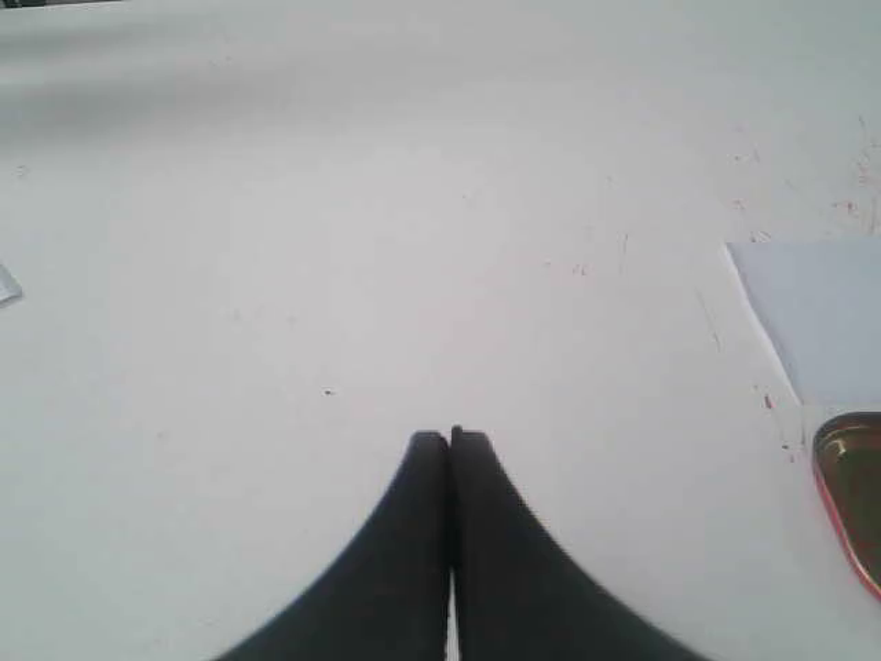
Tell me the along-axis distance from the gripper's tips to the paper at column 821, row 314.
A. 19 centimeters
B. 34 centimeters
A. 19 centimeters
Could you tell me how far to the left or right the paper at column 821, row 314 is from the fingers?
A. right 18 centimeters
B. left 18 centimeters
A. right 18 centimeters
